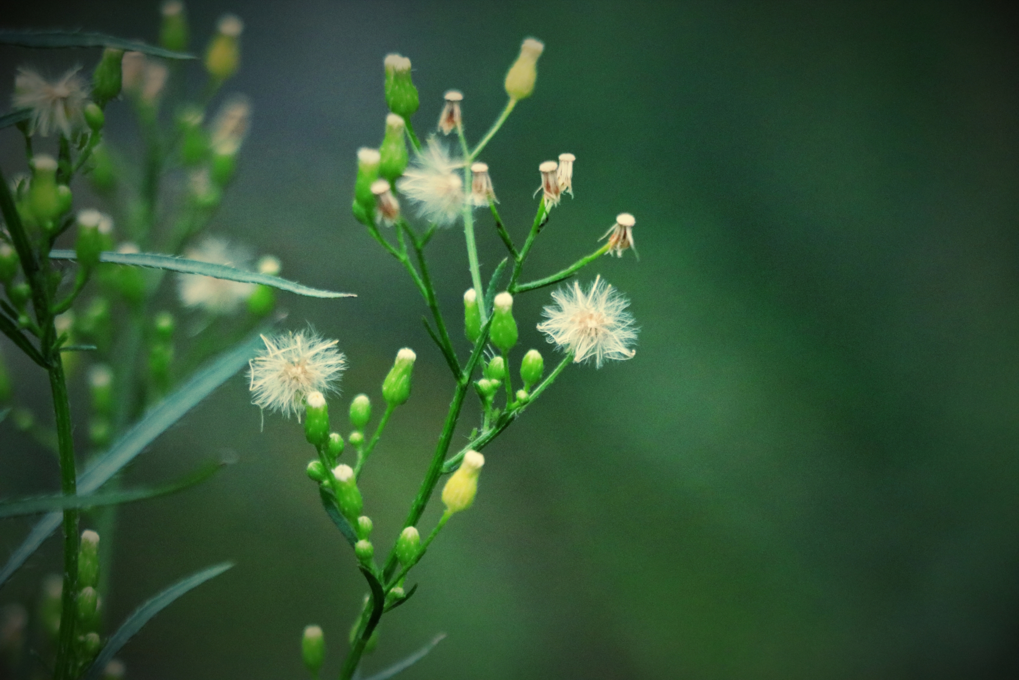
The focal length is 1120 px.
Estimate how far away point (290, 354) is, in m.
0.10
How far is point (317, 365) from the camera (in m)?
0.10
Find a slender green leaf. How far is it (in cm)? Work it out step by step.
Location: (200, 268)
Opposite edges: (50, 253), (356, 296)
Size in pixels = sqrt((356 - 50)**2 + (296 - 253)**2) = 309 px
Real size ~ 2.3 cm
Distance = focal length * real size / size in pixels = 1120 * 2.3 / 309 = 8.3 cm
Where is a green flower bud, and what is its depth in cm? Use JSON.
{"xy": [393, 149], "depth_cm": 8.9}
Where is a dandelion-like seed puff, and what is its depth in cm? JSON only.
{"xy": [293, 371], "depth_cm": 10.3}
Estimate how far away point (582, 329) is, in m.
0.10
